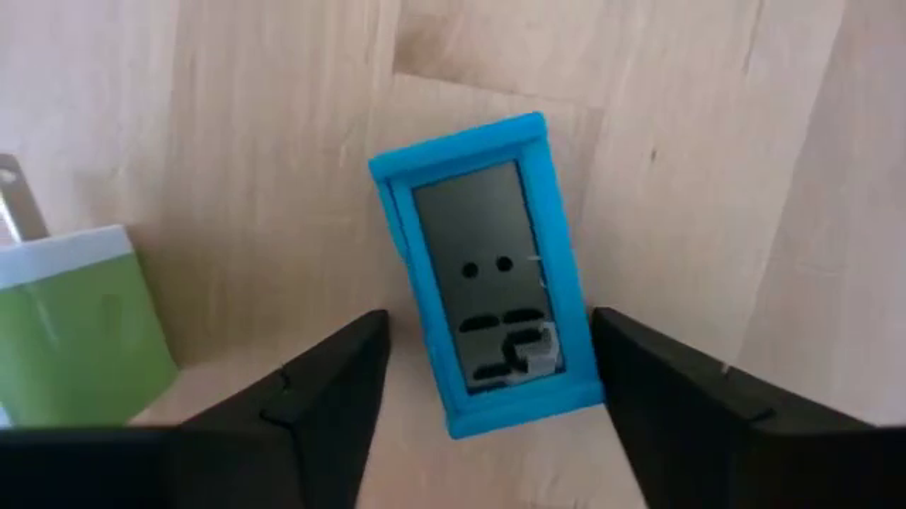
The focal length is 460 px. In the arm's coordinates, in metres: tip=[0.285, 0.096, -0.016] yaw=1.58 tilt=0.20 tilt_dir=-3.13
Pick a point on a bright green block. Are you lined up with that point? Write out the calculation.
Bright green block: at (71, 325)
Spot straight below the gripper: (496, 330)
Error right in the picture ~ -0.077 m
Error up in the picture ~ 0.010 m
Picture right, in the arm's axes = (cos(yaw), sin(yaw)) = (cos(1.58), sin(1.58)) = (-0.009, 1.000)
Picture up, in the arm's axes = (-sin(yaw), cos(yaw)) = (-1.000, -0.009)
Move = error right * picture right + error up * picture up = -0.077 * (-0.009, 1.000) + 0.010 * (-1.000, -0.009) = (-0.009, -0.077) m
Target = tip + move = (0.285, 0.096) + (-0.009, -0.077) = (0.276, 0.019) m
Distance to move = sqrt((-0.009)**2 + (-0.077)**2) = 0.078 m
Lined up (within 0.02 m)? 0.078 >= 0.02, so no
